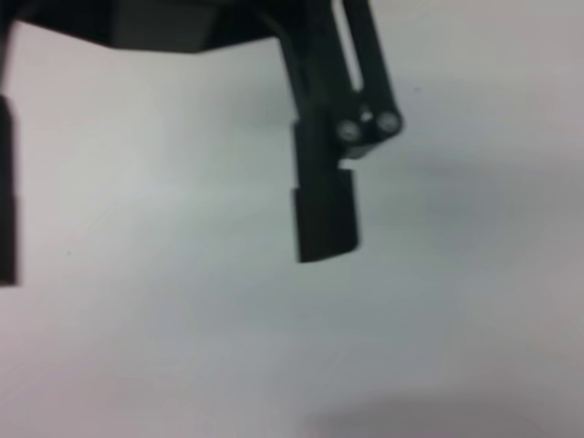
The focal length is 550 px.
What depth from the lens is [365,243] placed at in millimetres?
261

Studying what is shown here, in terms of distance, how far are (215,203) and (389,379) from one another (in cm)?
11.5

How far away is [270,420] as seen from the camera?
0.221 metres

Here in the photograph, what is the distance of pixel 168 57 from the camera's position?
12.43 inches

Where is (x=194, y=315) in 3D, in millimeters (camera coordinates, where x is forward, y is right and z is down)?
(241, -45, 41)

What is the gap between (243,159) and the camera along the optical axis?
28.3 centimetres

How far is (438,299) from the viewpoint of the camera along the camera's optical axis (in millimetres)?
247

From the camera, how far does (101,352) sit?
9.15 inches

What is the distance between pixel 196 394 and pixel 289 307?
53 mm

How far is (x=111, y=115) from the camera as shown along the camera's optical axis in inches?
11.57

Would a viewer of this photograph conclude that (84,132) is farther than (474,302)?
Yes

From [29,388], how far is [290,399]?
0.105 m

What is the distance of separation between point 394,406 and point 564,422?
0.222ft

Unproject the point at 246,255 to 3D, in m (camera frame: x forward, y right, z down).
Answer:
(0.256, -0.024, 0.016)

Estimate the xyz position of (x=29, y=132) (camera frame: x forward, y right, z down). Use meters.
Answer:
(0.286, -0.137, -0.046)

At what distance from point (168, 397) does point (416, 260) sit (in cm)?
12.4

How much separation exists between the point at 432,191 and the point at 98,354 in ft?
0.562

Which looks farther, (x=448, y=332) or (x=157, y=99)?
(x=157, y=99)

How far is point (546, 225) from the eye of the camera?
0.268 metres

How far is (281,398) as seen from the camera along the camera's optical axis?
0.225 m
